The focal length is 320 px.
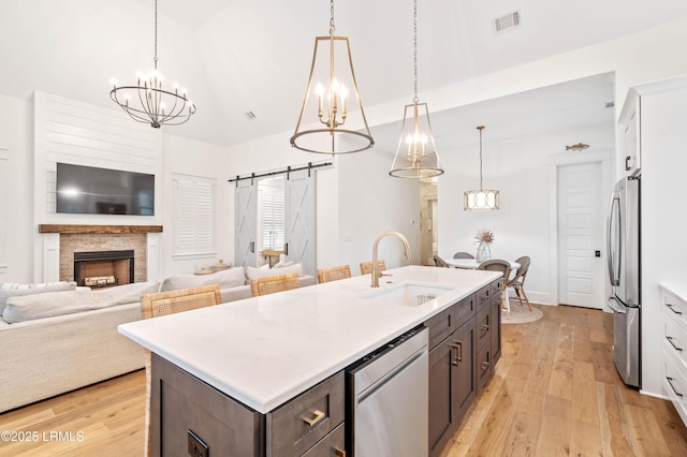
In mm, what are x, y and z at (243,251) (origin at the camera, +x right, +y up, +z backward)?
(-2184, -502, -6867)

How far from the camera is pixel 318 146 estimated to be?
564cm

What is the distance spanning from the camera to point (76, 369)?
2.54 metres

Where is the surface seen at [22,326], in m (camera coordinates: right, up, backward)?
(-2.32, -0.71, -2.28)

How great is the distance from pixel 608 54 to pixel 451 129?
7.35 feet

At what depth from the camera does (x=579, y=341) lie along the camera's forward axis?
3668 mm

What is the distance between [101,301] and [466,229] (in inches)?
230

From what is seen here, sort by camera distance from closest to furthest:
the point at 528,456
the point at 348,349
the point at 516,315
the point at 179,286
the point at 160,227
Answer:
the point at 348,349
the point at 528,456
the point at 179,286
the point at 516,315
the point at 160,227

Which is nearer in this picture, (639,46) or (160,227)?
(639,46)

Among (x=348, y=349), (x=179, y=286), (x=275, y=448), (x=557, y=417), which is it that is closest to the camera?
(x=275, y=448)

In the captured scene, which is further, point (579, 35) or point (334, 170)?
point (334, 170)

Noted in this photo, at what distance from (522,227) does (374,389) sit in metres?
5.54

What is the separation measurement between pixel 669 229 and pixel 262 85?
17.5ft

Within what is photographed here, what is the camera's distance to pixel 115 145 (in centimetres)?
544

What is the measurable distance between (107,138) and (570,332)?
298 inches

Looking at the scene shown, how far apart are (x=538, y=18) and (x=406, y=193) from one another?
450 centimetres

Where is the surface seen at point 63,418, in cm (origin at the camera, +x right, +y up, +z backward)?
(-196, -134, -221)

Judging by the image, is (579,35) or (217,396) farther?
(579,35)

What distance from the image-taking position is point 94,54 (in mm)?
4566

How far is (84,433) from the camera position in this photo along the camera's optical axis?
2.07 metres

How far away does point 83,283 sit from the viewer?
514 centimetres

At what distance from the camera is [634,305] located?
2523mm

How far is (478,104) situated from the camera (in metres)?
4.07
